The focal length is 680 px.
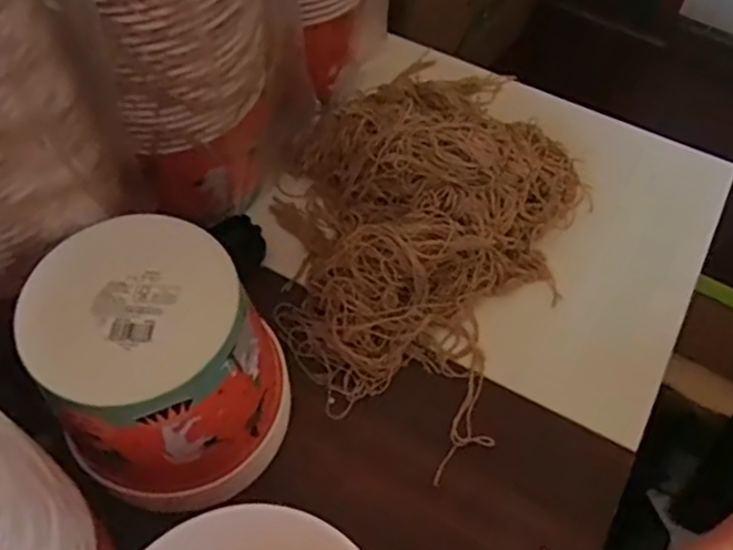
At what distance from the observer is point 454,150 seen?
1.951 ft

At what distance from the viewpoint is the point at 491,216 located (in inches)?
23.98

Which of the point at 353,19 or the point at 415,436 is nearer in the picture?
the point at 415,436

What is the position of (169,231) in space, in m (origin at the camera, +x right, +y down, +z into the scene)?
(-0.126, -0.028, 0.437)

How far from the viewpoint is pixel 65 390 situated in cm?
38.0

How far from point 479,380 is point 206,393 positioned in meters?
0.25

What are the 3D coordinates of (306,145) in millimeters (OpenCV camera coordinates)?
(-58, -125, 661)

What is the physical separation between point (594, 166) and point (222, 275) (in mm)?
418

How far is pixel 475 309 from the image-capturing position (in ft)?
1.96

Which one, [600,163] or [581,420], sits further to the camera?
[600,163]

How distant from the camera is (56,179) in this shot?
1.305 feet

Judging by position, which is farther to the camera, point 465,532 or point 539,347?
point 539,347

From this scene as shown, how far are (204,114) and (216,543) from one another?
297 mm

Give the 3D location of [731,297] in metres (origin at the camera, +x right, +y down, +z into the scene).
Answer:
(0.478, 0.030, 0.892)

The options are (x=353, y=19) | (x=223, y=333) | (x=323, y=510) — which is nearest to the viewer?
(x=223, y=333)

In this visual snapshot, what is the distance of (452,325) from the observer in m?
0.59

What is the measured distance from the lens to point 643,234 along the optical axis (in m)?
0.68

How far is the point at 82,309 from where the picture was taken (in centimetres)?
41.3

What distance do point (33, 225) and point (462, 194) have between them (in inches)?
13.56

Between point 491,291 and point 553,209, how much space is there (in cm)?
9.7

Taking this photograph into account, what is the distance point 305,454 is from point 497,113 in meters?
0.43

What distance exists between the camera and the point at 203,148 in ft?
1.75

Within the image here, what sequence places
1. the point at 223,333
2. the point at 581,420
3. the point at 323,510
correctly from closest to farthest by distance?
the point at 223,333 < the point at 323,510 < the point at 581,420
